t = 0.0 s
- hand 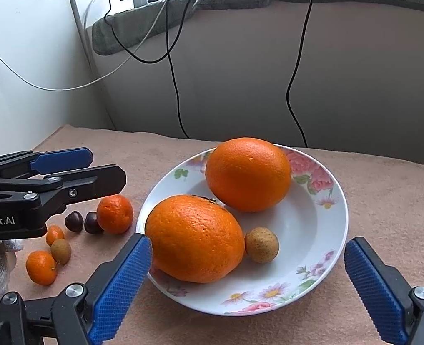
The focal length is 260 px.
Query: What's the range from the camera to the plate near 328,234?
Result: Roughly 17.8 cm from the viewpoint.
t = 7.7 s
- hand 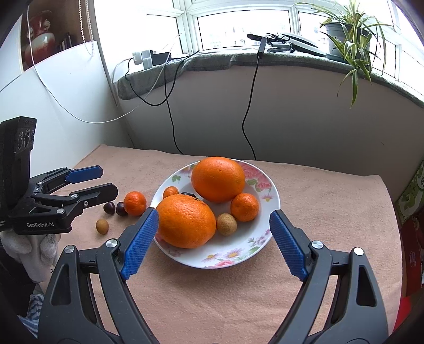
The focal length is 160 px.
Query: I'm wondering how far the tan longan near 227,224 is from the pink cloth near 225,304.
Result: Straight line: 10.0 cm.
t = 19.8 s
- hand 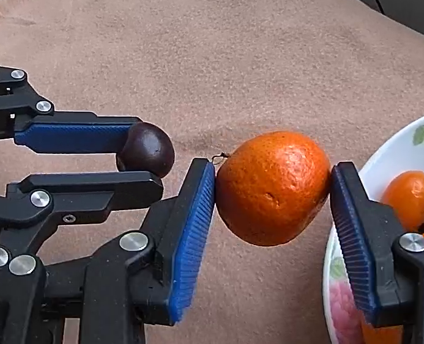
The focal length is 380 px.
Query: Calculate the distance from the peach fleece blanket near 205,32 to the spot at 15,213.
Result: They're about 20.3 cm apart.
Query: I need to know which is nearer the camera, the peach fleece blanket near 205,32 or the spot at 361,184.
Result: The closer one is the spot at 361,184.
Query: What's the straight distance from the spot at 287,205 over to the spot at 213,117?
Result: Close to 13.4 cm.
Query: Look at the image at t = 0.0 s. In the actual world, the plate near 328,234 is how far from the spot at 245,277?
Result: approx 7.2 cm
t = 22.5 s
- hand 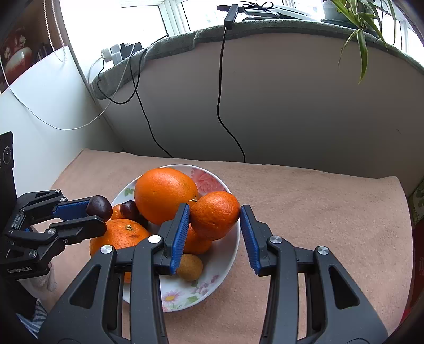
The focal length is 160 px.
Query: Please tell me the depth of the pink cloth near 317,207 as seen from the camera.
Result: About 15.7 cm.
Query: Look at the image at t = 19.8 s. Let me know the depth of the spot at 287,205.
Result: 11.1 cm.
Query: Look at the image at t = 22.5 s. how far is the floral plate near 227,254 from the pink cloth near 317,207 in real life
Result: I get 11.7 cm.
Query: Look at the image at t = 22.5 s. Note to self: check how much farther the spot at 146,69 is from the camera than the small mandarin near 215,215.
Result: About 19.4 cm.
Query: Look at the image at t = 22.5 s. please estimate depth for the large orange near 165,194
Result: It's roughly 14.6 cm from the lens.
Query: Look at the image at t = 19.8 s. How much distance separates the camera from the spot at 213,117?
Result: It's about 23.6 cm away.
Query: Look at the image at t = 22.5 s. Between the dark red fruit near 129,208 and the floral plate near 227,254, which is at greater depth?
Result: the dark red fruit
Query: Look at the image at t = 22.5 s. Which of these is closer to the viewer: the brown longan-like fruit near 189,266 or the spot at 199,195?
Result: I'd say the brown longan-like fruit near 189,266.
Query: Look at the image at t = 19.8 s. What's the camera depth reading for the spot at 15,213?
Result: 11.9 cm from the camera.
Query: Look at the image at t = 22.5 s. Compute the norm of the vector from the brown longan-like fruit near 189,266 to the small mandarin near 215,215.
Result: About 5.6 cm.
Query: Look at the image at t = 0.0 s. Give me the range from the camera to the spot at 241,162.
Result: Somewhere near 20.3 cm.
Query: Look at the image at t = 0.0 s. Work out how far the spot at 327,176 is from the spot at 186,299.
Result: approx 15.5 cm
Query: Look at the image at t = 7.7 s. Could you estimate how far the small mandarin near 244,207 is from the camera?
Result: It's 19.3 cm away.
